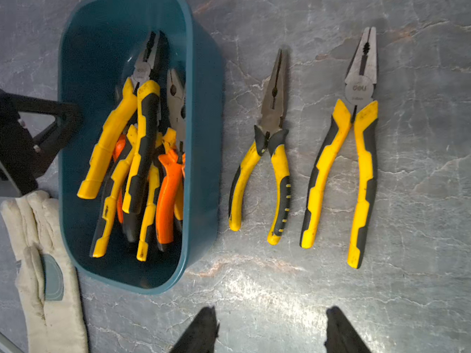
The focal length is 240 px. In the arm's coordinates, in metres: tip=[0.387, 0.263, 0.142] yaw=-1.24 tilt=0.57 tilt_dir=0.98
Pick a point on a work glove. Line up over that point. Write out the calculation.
Work glove: pixel (47, 282)
Going straight down, the gripper lands at: (320, 244)
Offset right in the image ≈ -0.408 m
Offset up in the image ≈ -0.092 m
Image right, in the arm's axes = (cos(yaw), sin(yaw)) = (cos(-1.24), sin(-1.24)) = (0.325, -0.946)
Image up, in the arm's axes = (-sin(yaw), cos(yaw)) = (0.946, 0.325)
Move = offset right × image right + offset up × image up = -0.408 × (0.325, -0.946) + (-0.092) × (0.946, 0.325) = (-0.220, 0.356) m
New position = tip + move = (0.387, 0.263) + (-0.220, 0.356) = (0.167, 0.619) m
Distance to move = √((-0.220)² + 0.356²) = 0.418 m
Lined up already (within 0.02 m)? 0.418 ≥ 0.02, so no
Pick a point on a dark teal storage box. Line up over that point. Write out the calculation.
Dark teal storage box: pixel (110, 23)
Going straight down, the gripper lands at: (320, 244)
Offset right in the image ≈ -0.200 m
Offset up in the image ≈ 0.199 m
Image right, in the arm's axes = (cos(yaw), sin(yaw)) = (cos(-1.24), sin(-1.24)) = (0.325, -0.946)
Image up, in the arm's axes = (-sin(yaw), cos(yaw)) = (0.946, 0.325)
Move = offset right × image right + offset up × image up = -0.200 × (0.325, -0.946) + 0.199 × (0.946, 0.325) = (0.123, 0.254) m
New position = tip + move = (0.387, 0.263) + (0.123, 0.254) = (0.510, 0.517) m
Distance to move = √(0.123² + 0.254²) = 0.282 m
Lined up already (within 0.02 m)? 0.282 ≥ 0.02, so no
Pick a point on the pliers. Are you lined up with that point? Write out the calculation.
Pliers: pixel (269, 131)
Going straight down, the gripper lands at: (320, 244)
Offset right in the image ≈ -0.043 m
Offset up in the image ≈ 0.095 m
Image right, in the arm's axes = (cos(yaw), sin(yaw)) = (cos(-1.24), sin(-1.24)) = (0.325, -0.946)
Image up, in the arm's axes = (-sin(yaw), cos(yaw)) = (0.946, 0.325)
Move = offset right × image right + offset up × image up = -0.043 × (0.325, -0.946) + 0.095 × (0.946, 0.325) = (0.076, 0.072) m
New position = tip + move = (0.387, 0.263) + (0.076, 0.072) = (0.463, 0.335) m
Distance to move = √(0.076² + 0.072²) = 0.105 m
Lined up (within 0.02 m)? 0.105 ≥ 0.02, so no
